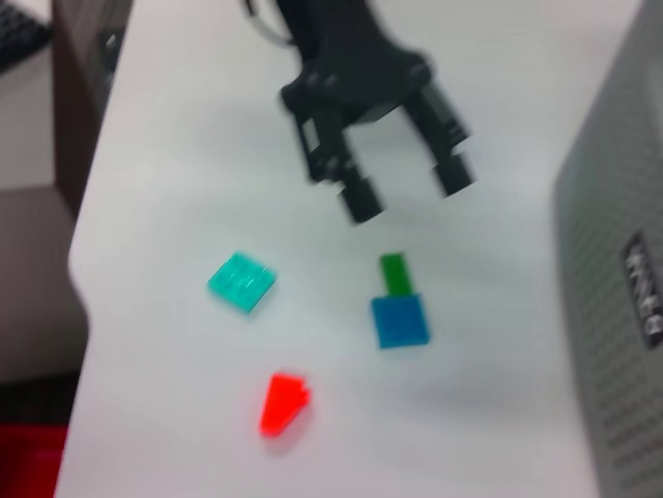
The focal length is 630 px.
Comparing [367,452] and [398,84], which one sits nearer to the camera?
[398,84]

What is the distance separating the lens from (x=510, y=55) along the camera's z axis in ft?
1.78

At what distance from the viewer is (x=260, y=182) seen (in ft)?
1.48

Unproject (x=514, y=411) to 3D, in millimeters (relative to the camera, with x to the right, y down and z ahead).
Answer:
(103, 93, 370)

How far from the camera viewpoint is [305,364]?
379 millimetres

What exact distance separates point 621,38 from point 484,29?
4.91 inches

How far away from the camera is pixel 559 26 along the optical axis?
1.870 ft

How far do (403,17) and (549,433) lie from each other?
1.239 feet

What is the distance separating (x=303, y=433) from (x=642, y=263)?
19.8cm

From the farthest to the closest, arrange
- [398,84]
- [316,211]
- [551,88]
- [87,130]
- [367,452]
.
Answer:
[87,130], [551,88], [316,211], [367,452], [398,84]

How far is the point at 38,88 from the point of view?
0.77 metres

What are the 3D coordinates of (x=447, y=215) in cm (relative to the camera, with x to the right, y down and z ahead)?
(7.8, -2.7, 44.5)

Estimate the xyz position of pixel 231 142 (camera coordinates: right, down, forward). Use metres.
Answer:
(-0.080, -0.083, 0.471)

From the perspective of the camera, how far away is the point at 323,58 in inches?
11.54

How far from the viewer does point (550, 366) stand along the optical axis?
15.14 inches

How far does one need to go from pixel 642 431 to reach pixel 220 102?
36.7 cm

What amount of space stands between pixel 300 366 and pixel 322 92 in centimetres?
16.8

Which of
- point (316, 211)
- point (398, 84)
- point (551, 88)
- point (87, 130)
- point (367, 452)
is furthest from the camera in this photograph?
point (87, 130)

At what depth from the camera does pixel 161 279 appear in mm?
404

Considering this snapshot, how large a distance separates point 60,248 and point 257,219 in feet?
1.36

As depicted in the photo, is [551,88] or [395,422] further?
[551,88]

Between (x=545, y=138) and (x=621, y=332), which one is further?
(x=545, y=138)

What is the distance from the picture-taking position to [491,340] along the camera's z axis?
1.292 feet
